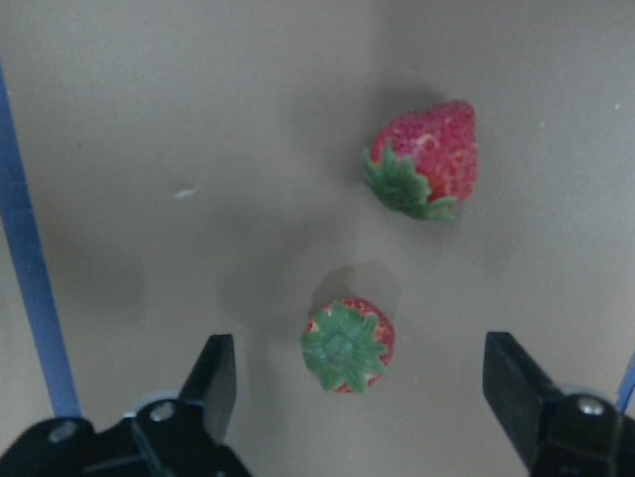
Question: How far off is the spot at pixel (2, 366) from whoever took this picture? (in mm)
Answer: About 168 millimetres from the camera.

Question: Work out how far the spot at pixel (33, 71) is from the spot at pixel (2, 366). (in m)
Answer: ~0.105 metres

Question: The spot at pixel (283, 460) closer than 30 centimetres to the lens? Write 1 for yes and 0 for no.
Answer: 1

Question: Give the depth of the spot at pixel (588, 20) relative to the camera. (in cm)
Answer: I'd say 13.7 centimetres.

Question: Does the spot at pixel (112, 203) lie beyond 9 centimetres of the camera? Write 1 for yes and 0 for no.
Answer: 1

